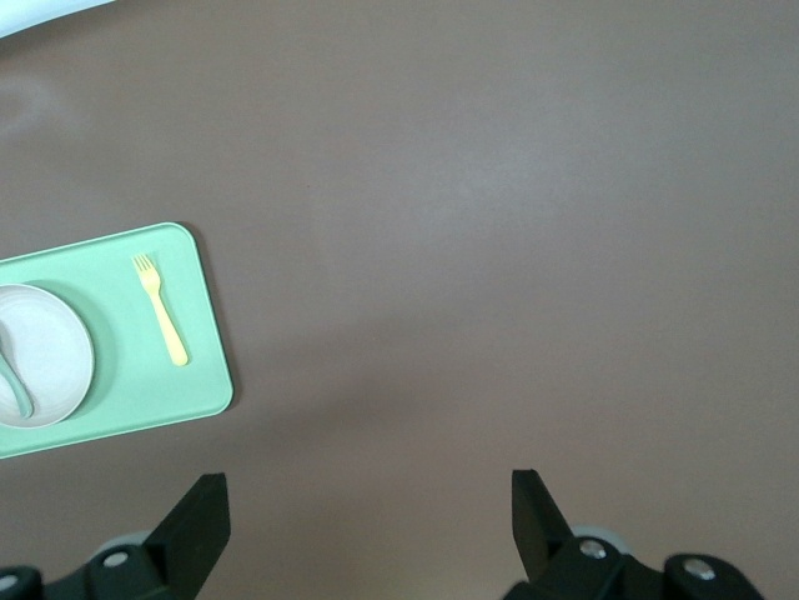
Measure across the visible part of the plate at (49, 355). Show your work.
Physical size: about 18.5 cm
Opposite edges: (47, 291), (47, 425)
Size in the image = 425 - 291 = 134 px
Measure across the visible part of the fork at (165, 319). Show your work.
Physical size: about 15.5 cm
Opposite edges: (141, 255), (183, 364)
Size in the image = sqrt((183 - 141)^2 + (364 - 255)^2) = 117 px
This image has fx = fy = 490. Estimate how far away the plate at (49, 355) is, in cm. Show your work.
Depth = focal length * physical size / size in the image = 490 * 18.5 / 134 = 67.6 cm
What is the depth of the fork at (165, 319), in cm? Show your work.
Depth = focal length * physical size / size in the image = 490 * 15.5 / 117 = 64.9 cm
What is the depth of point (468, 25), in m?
0.593
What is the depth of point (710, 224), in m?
0.608
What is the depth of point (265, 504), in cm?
67.7
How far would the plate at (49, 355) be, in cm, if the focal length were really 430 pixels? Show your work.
Depth = focal length * physical size / size in the image = 430 * 18.5 / 134 = 59.4 cm
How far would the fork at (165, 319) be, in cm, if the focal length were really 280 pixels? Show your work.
Depth = focal length * physical size / size in the image = 280 * 15.5 / 117 = 37.1 cm
